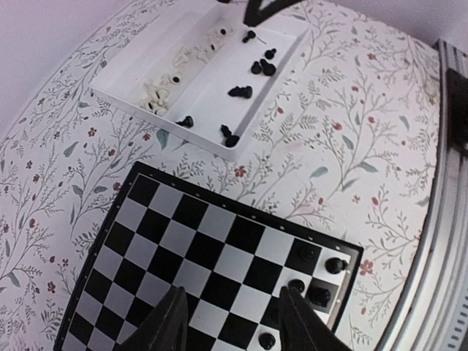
What's the lateral misalignment of the chessboard @ (171, 233) relative to the jaws, in cm? Just the number. Positive means right. Answer: -6.5
how far is the chessboard @ (171, 233) in front of gripper along the direction its pointing
Use cm. Just the number. Answer: 13.9
